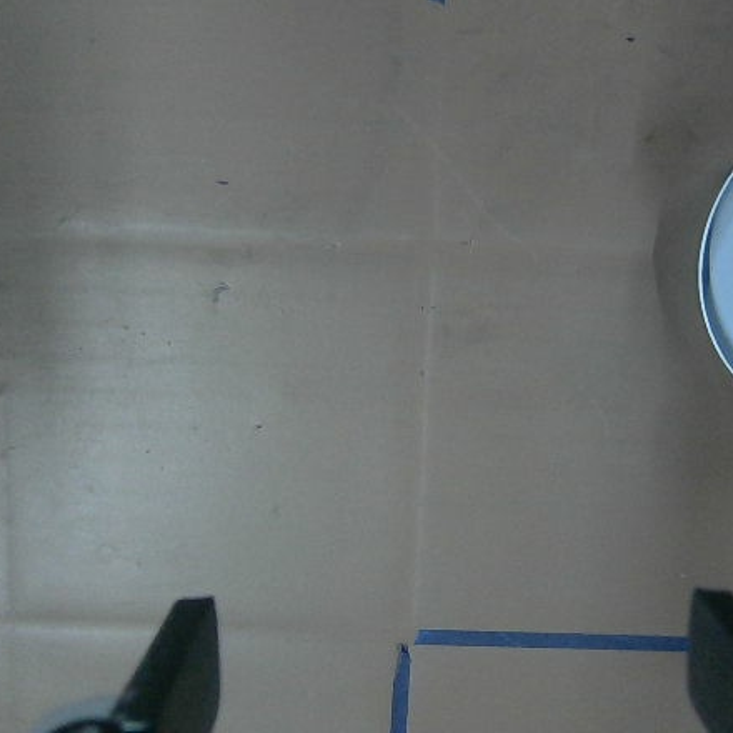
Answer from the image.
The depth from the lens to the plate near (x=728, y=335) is 17.2 inches.
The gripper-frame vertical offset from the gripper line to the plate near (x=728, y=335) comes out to 1.1 inches up.
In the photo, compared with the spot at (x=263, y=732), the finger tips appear higher.
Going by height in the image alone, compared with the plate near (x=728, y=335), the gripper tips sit lower.
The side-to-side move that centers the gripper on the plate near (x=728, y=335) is 6.9 inches right.
